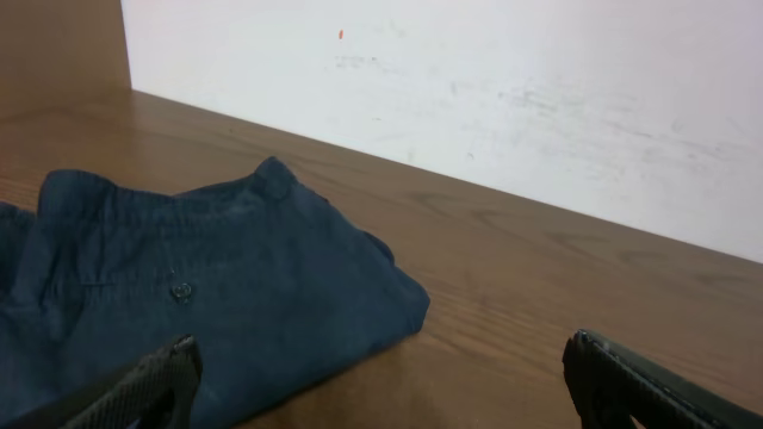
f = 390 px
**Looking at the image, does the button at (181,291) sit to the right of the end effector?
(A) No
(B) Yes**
A

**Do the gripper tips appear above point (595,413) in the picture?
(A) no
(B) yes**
B

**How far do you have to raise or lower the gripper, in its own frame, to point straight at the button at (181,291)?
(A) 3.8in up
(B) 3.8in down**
B

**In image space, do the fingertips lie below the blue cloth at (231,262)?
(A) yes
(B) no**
A

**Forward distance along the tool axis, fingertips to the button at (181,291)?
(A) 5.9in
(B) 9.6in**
A

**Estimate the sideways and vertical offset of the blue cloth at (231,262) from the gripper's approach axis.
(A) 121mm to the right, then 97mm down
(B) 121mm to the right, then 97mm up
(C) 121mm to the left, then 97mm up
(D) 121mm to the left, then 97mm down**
D

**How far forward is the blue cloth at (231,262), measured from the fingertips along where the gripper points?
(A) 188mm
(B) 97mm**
A

